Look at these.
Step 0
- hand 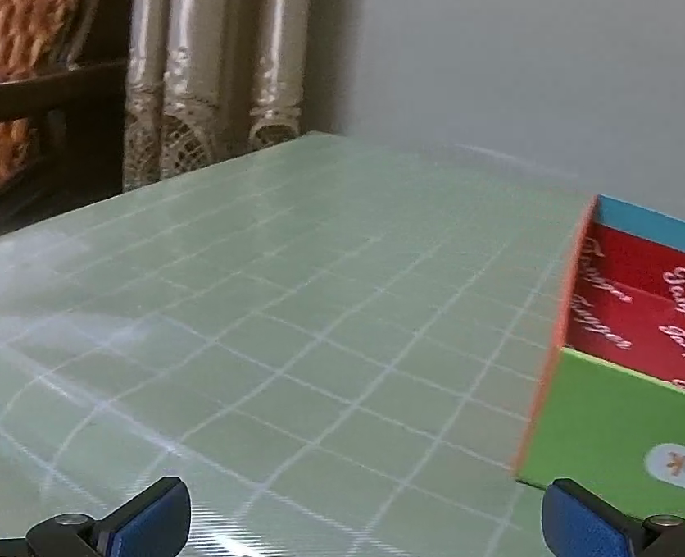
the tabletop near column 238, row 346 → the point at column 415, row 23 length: 52.8 centimeters
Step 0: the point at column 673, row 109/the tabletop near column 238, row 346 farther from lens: the point at column 673, row 109
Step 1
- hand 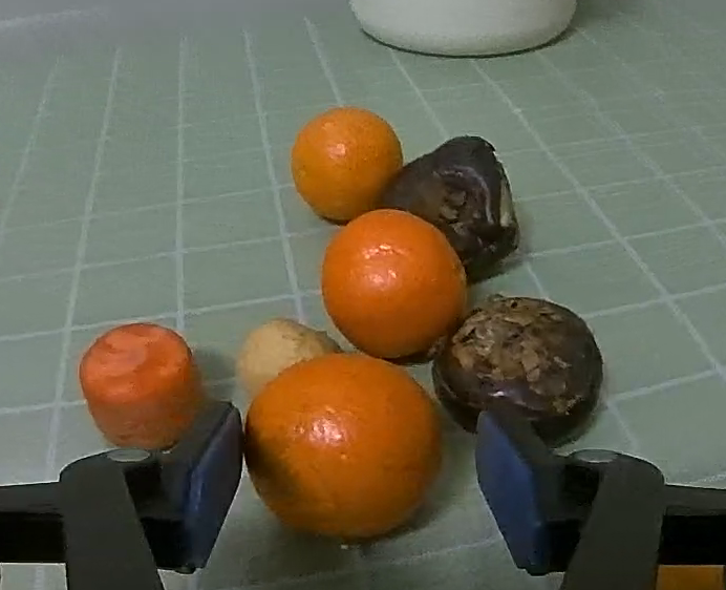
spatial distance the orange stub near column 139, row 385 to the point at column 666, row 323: 15.2 centimeters
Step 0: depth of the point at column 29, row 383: 22.7 centimeters
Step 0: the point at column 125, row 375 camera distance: 24.0 centimeters
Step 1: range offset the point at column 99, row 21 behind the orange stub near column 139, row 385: 27.5 centimeters
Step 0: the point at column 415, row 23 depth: 66.5 centimeters
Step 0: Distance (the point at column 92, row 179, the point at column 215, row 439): 62.7 centimeters
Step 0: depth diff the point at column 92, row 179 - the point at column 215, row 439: 52.9 centimeters
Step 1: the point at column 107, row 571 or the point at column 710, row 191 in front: the point at column 107, row 571
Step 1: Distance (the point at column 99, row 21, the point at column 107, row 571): 45.9 centimeters
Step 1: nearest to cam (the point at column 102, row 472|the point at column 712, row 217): the point at column 102, row 472
